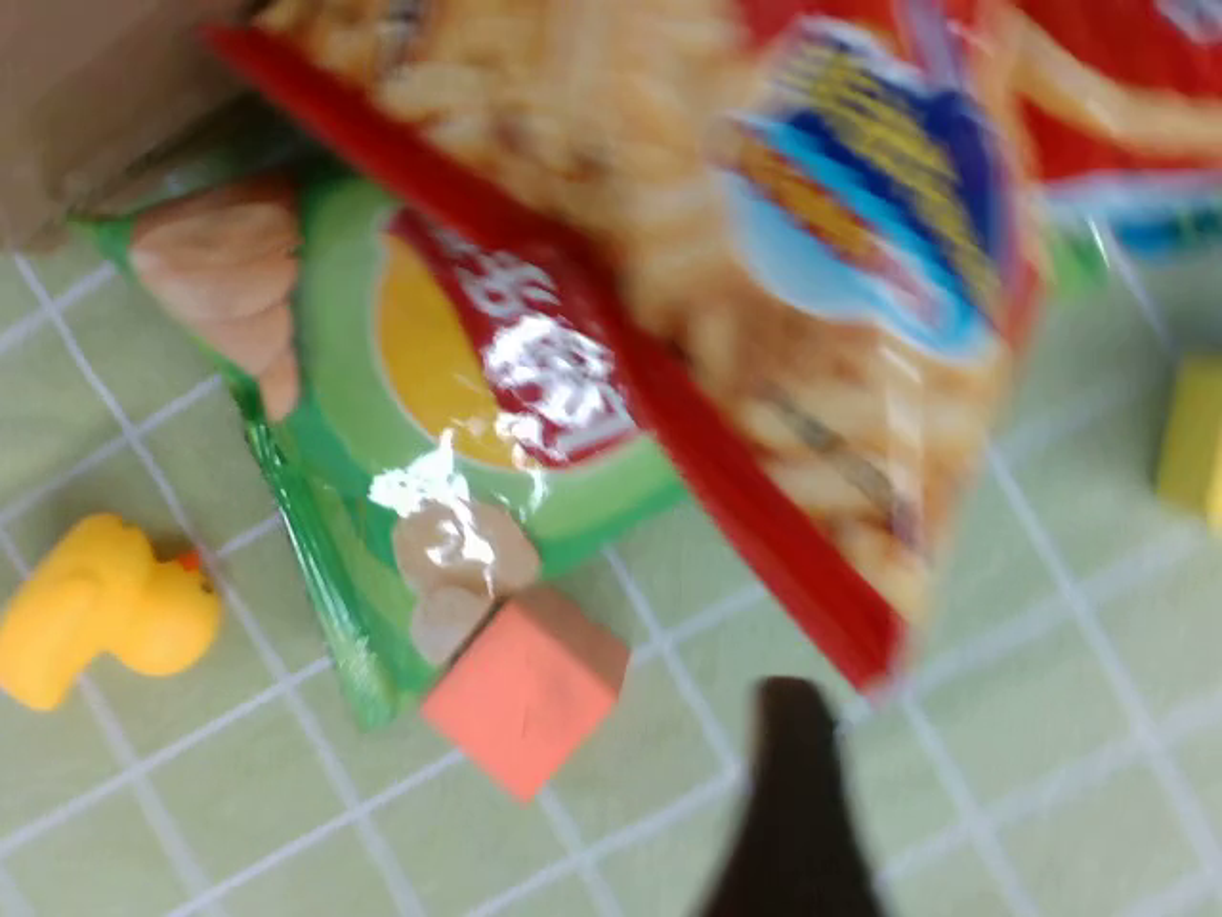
How wide is the orange block near (537,679) from the gripper's point of view?
Answer:
0.045 meters.
